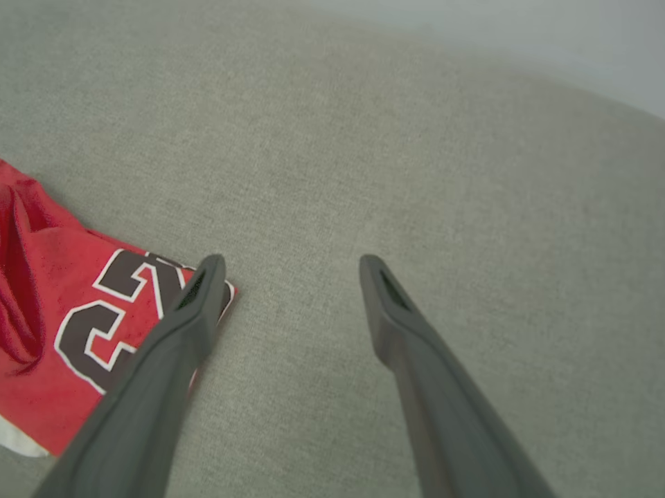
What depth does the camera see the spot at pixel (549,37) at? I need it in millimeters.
About 457 millimetres
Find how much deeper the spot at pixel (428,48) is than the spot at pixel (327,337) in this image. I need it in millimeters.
About 116 millimetres
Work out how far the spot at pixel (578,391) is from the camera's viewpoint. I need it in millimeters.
About 237 millimetres
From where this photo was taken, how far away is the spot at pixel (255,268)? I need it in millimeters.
About 232 millimetres
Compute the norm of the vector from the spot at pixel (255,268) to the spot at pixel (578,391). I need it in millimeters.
About 226 millimetres
